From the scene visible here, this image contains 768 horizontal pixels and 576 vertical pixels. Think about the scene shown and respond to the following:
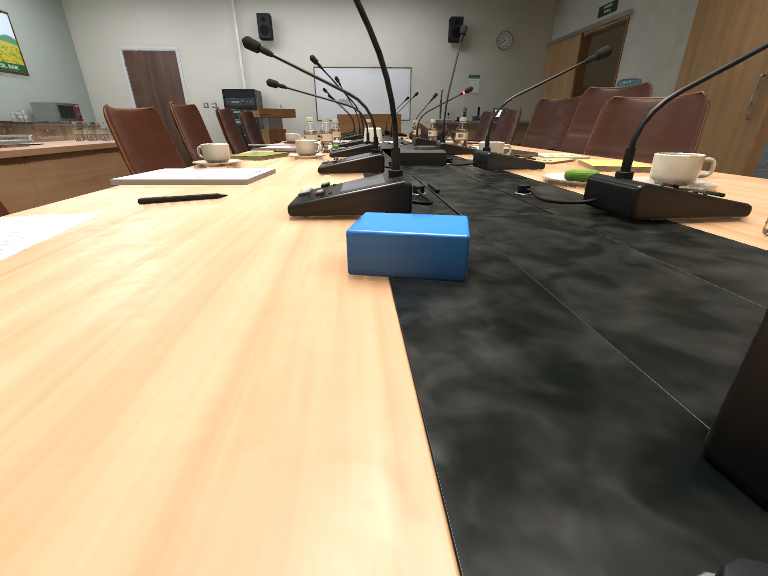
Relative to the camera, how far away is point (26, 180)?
2.04 metres

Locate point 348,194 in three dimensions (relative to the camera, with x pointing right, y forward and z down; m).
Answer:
(-0.047, 0.491, -0.125)

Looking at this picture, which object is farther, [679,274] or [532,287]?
[679,274]

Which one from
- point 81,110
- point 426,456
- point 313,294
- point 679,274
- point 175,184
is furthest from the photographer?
point 81,110

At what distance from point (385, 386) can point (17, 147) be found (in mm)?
3050

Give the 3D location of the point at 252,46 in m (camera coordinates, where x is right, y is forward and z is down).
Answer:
(-0.302, 0.844, -0.554)

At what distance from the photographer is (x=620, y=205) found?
19.25 inches

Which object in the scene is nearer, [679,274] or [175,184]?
[679,274]

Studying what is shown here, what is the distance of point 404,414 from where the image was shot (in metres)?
0.16

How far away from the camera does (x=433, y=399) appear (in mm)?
173

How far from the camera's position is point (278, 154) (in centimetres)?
142.1

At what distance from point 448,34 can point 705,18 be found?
3926mm

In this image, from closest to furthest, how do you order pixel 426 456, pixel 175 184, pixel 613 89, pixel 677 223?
pixel 426 456, pixel 677 223, pixel 175 184, pixel 613 89

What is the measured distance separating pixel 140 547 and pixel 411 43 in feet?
26.07

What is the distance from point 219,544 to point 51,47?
338.08 inches

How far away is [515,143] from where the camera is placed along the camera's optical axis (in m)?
6.93

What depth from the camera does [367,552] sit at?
11.2 centimetres

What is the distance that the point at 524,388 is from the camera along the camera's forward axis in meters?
0.18

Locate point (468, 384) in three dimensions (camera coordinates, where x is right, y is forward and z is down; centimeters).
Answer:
(4.2, 18.3, 4.8)

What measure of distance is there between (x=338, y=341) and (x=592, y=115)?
2.75m

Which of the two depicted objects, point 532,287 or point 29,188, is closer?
point 532,287

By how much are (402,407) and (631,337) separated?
153 mm

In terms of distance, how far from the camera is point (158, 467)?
0.458 ft
